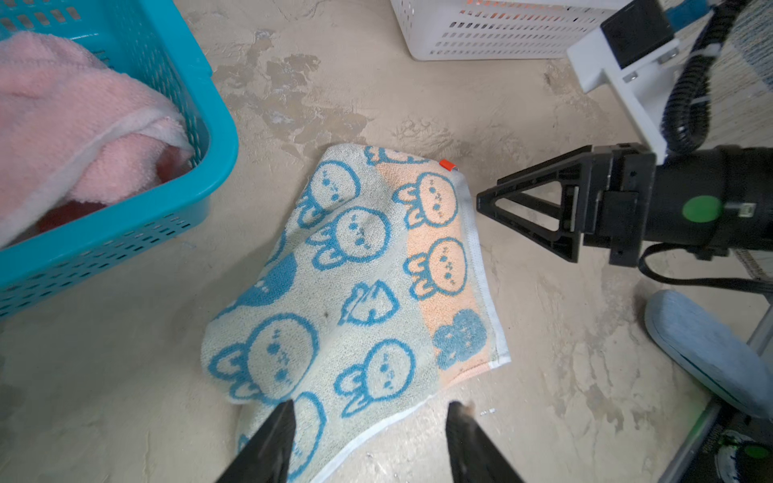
If this photo were mirrored left to right, would the part of the pink towel seen at (92, 133) end up on the right half?
yes

Were the photo reflected across its vertical midline, where would the pink towel seen at (92, 133) end up, left or right?
right

Suppose the teal basket seen at (154, 25) moved straight down the image without any sideways drift. Would it end up in the right half of the frame?
no

